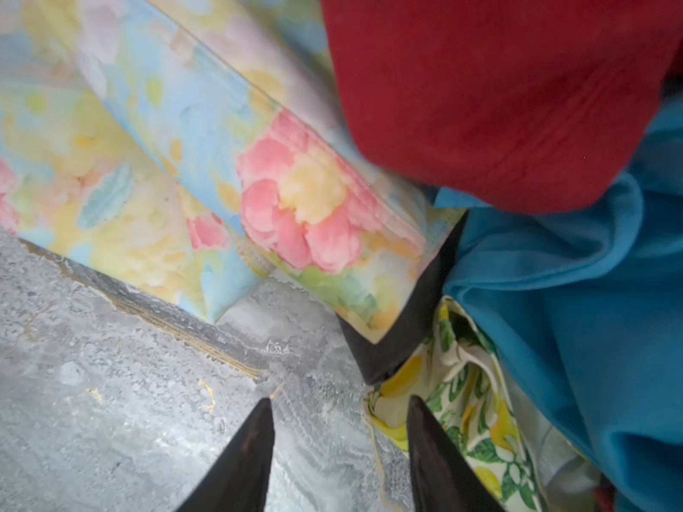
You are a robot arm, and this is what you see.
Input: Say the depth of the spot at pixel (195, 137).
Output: The spot at pixel (195, 137) has a depth from the camera of 84 mm.
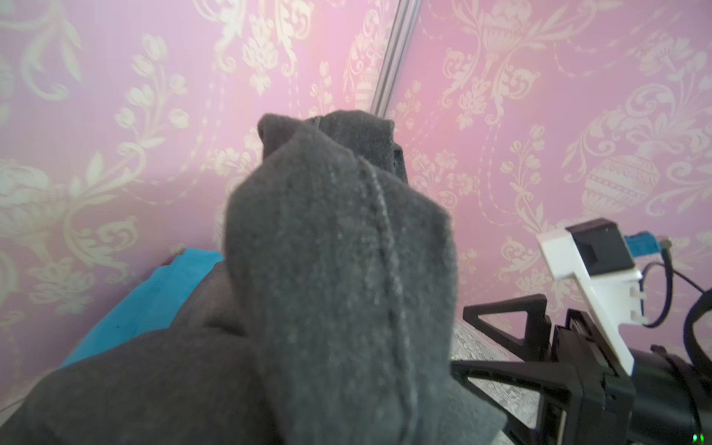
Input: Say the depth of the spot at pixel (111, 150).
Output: The spot at pixel (111, 150) has a depth from the camera of 294 mm.
